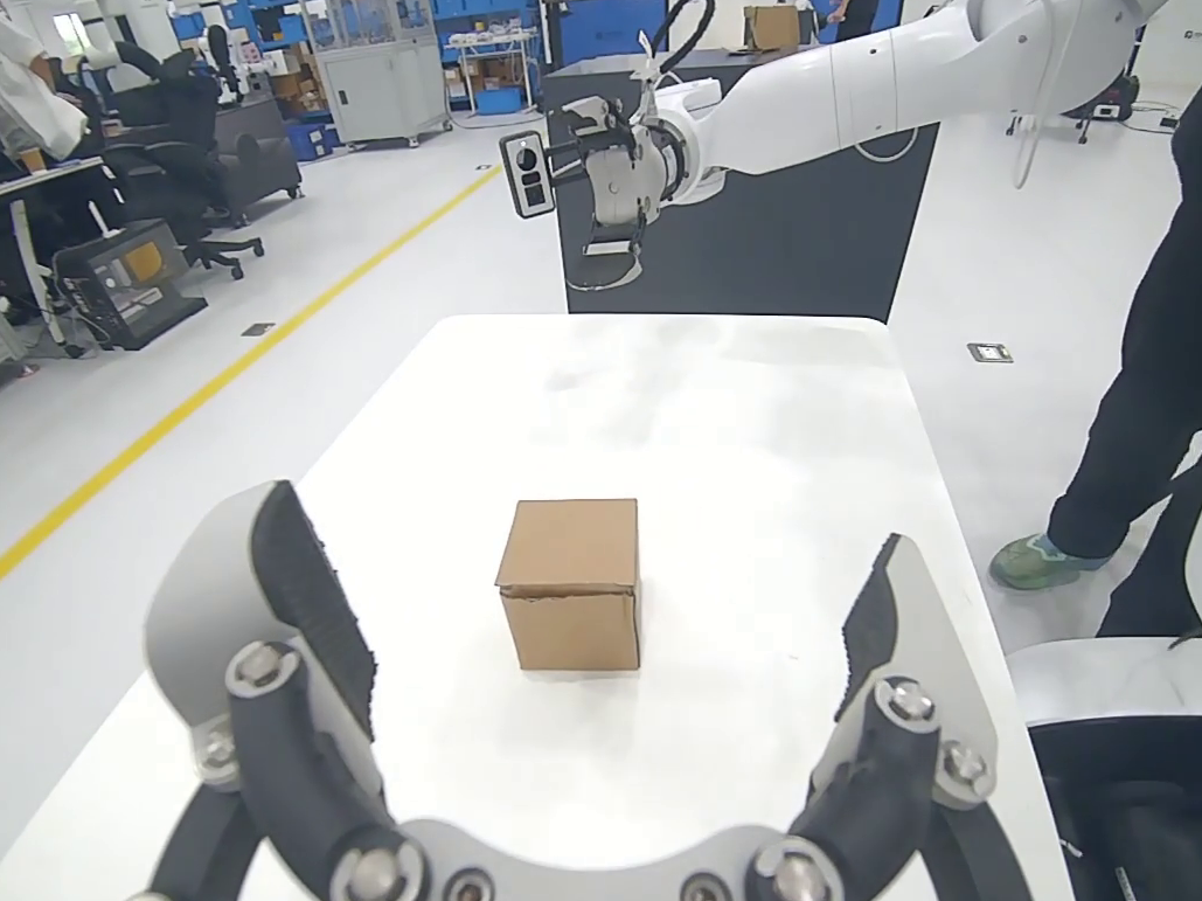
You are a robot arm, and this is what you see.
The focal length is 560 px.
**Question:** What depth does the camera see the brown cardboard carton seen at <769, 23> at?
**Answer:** It's 1.107 meters away.

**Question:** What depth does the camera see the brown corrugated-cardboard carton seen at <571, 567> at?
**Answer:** It's 0.334 meters away.

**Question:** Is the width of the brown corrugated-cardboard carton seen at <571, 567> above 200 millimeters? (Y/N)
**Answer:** N.

